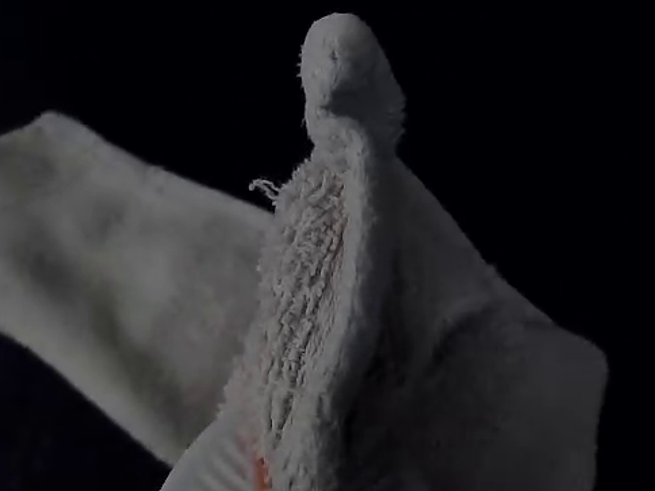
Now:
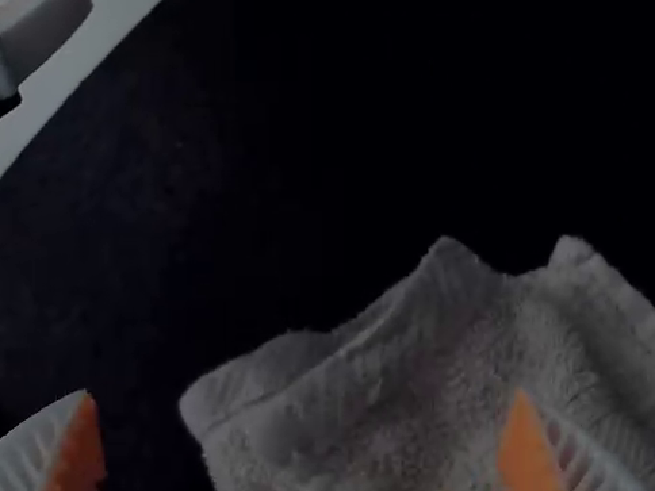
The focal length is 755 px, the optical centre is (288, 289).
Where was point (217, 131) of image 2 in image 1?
out of view
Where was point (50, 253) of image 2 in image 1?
out of view
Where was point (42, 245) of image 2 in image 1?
out of view
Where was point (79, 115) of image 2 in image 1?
out of view
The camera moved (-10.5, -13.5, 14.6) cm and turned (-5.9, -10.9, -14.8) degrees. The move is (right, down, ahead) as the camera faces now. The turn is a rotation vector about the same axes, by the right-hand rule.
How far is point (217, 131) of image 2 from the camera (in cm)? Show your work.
Match in image 1: out of view, so can't triangulate
Estimated depth ~ 32.2 cm
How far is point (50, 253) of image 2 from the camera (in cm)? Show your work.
Match in image 1: out of view, so can't triangulate
Estimated depth ~ 35.2 cm
